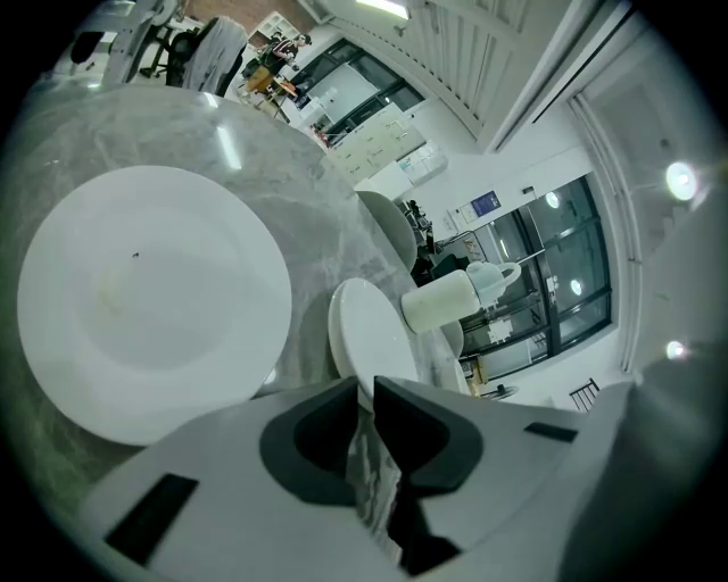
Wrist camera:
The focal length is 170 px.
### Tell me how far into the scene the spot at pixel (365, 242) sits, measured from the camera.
12.2 in

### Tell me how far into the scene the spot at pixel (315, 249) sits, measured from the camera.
7.0 in

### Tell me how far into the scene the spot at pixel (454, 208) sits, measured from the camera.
96.4 in

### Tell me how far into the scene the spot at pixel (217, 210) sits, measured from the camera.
3.4 in

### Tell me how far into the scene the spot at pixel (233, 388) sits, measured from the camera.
2.5 in

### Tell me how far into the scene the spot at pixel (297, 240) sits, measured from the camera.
6.3 in

